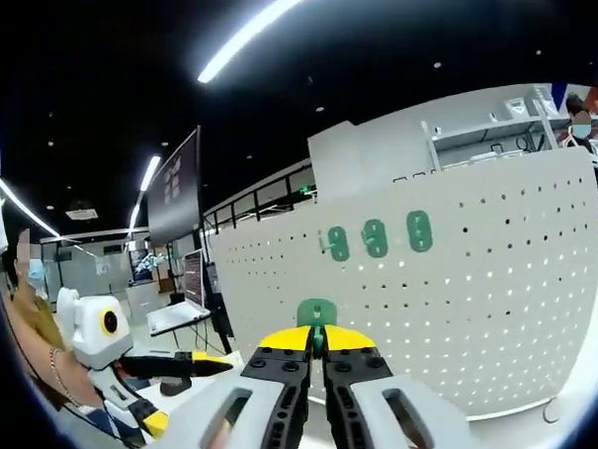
**Question:** Depth reading at pixel (298, 69)?
1: 136.5 inches
2: 192.3 inches
3: 68.8 inches
4: 96.9 inches
**Answer:** 3: 68.8 inches

**Question:** Checking: how far is the green hook near (316, 312) from my camera right now?
1: 3.0 inches
2: 7.7 inches
3: 12.2 inches
4: 4.8 inches
**Answer:** 4: 4.8 inches

**Question:** what is distance of pixel (332, 129) to the camera
1: 111.3 inches
2: 211.7 inches
**Answer:** 1: 111.3 inches

**Question:** When you look at this picture and think about how far things are from the camera, which would you say is nearer, pixel (440, 103) or pixel (319, 382)?
1: pixel (319, 382)
2: pixel (440, 103)
**Answer:** 1: pixel (319, 382)

**Question:** 3 inches: is pixel (462, 177) farther than that from the camera?
1: No
2: Yes
**Answer:** 2: Yes

**Question:** please estimate depth for pixel (302, 87)
1: 80.1 inches
2: 142.2 inches
**Answer:** 1: 80.1 inches

